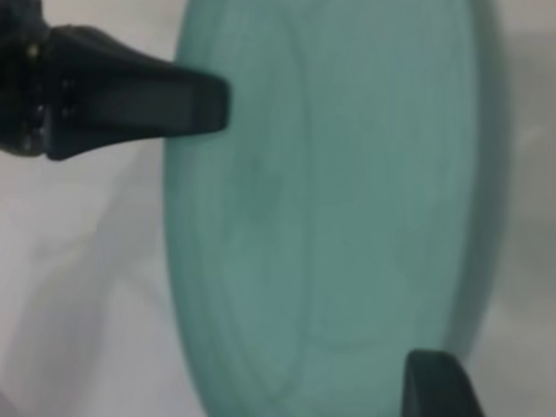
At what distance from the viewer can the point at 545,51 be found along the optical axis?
0.358 meters

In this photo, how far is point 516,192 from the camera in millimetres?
348

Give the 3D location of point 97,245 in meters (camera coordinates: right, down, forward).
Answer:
(-0.140, 0.029, 0.579)

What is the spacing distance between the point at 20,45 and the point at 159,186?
0.245 metres

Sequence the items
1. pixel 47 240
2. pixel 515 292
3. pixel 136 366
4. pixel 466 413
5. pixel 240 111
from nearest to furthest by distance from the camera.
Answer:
pixel 466 413, pixel 240 111, pixel 515 292, pixel 136 366, pixel 47 240

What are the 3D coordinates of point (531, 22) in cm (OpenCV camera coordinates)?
(12.0, -8.8, 36.7)

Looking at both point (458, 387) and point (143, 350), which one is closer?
point (458, 387)

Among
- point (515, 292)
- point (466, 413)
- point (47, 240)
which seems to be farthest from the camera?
point (47, 240)

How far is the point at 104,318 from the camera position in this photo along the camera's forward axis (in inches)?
21.47

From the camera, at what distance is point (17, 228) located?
0.678 meters

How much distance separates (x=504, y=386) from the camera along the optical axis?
0.326m

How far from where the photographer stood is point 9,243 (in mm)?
682

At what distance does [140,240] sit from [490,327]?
0.921 feet

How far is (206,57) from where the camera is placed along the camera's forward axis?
1.021 ft

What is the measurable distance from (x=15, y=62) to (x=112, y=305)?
0.896ft

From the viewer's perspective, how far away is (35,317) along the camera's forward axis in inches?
24.24

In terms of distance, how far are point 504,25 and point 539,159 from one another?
0.247 feet

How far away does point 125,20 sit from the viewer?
0.639 m

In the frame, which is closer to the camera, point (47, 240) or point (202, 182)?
point (202, 182)

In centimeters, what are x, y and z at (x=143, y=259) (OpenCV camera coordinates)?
(-9.6, 3.6, 53.2)

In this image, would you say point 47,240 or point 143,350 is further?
point 47,240

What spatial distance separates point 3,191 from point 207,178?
465 millimetres

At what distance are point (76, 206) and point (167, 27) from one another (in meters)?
0.163
